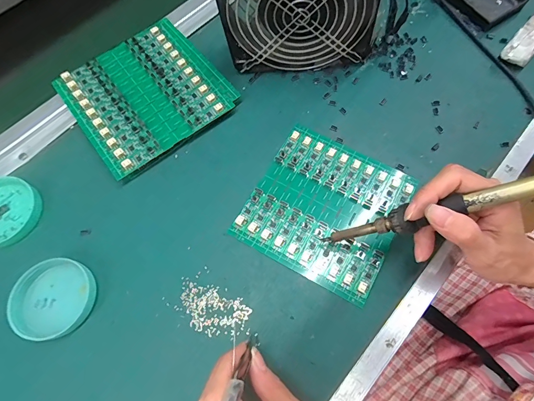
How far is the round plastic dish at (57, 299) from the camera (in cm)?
28.4
